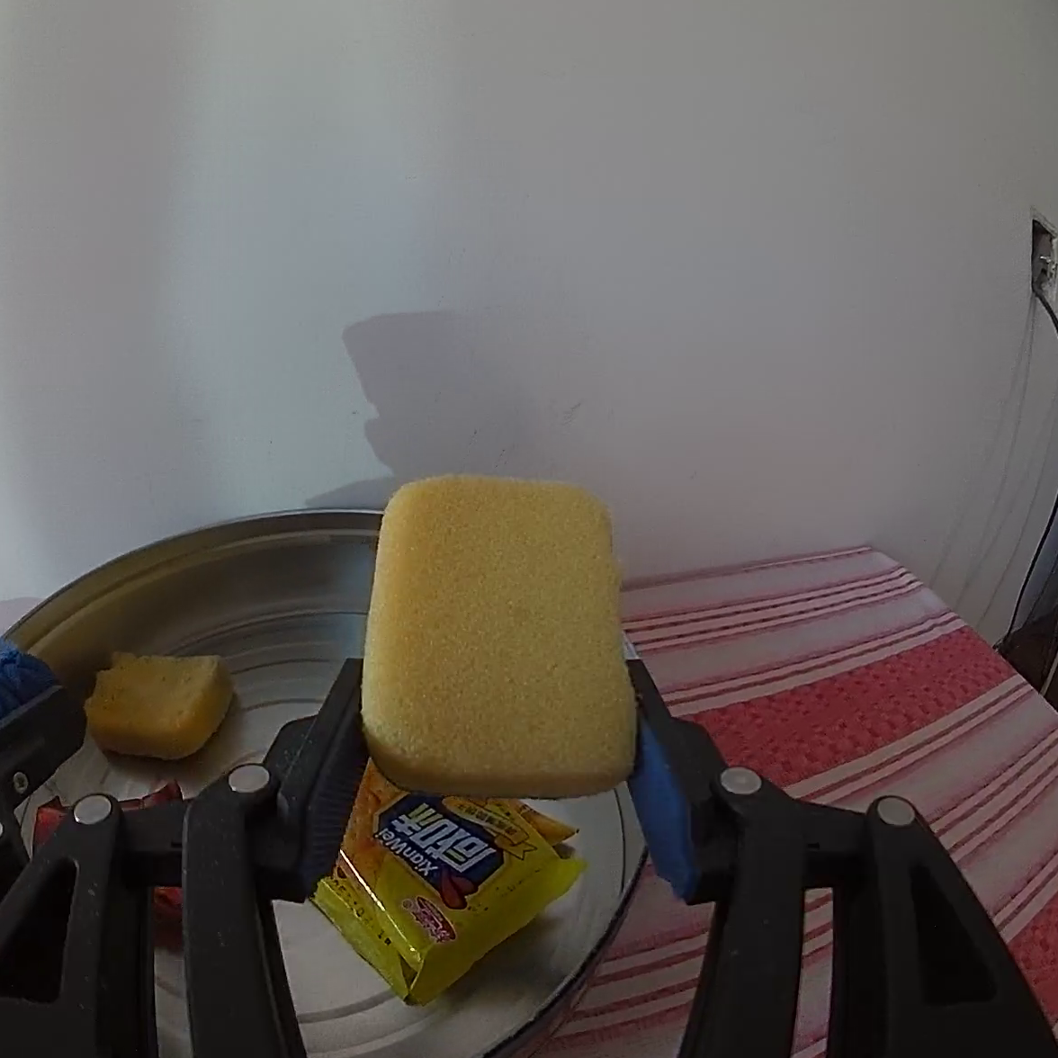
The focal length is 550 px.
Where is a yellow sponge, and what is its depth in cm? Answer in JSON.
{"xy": [496, 679], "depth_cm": 10.1}
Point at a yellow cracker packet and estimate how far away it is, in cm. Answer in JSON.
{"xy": [431, 883], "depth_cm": 11.7}
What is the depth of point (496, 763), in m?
0.09
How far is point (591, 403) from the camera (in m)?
0.27
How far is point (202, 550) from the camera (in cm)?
24.3
